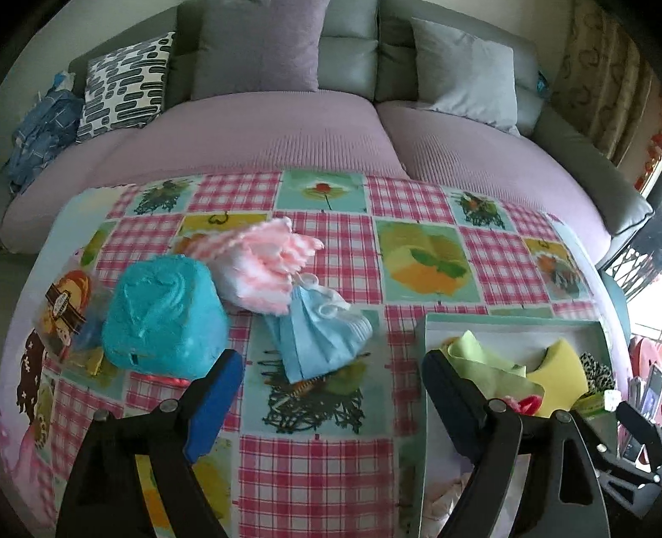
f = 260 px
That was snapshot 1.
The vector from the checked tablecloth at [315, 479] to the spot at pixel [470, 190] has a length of 49.4 cm.
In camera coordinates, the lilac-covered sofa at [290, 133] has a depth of 45.9 cm.
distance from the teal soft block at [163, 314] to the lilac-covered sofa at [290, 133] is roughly 44.2 cm
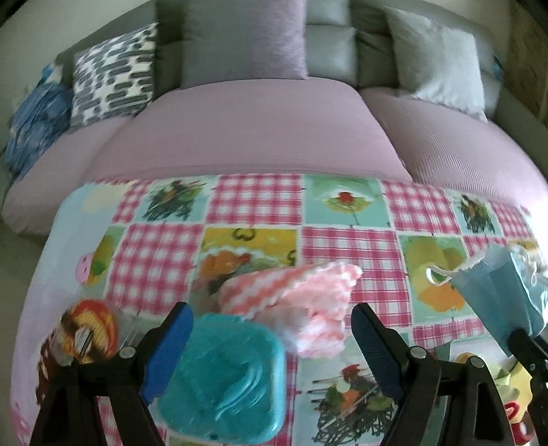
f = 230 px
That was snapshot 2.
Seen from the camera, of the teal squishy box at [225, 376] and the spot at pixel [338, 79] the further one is the spot at pixel [338, 79].
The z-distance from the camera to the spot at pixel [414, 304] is 21.2 cm.
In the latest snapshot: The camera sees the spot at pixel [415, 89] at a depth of 55.3 cm.
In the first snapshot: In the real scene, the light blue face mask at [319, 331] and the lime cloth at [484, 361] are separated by 13.7 cm, point to point.
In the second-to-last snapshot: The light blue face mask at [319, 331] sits 20.3 cm from the camera.
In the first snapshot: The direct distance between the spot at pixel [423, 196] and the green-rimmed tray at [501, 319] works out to 21.5 cm.
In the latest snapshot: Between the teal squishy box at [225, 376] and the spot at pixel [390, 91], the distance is 87.4 cm.
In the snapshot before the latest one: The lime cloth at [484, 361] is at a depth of 17.1 cm.
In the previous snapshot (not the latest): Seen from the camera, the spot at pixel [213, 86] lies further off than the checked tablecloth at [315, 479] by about 44.9 cm.
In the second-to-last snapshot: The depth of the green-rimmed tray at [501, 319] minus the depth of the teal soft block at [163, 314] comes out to 7.7 cm.
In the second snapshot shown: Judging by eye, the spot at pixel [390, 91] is 63.5 cm from the camera.
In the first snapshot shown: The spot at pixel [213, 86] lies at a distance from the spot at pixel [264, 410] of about 86.2 cm.
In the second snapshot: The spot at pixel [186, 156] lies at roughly 40.5 cm from the camera.
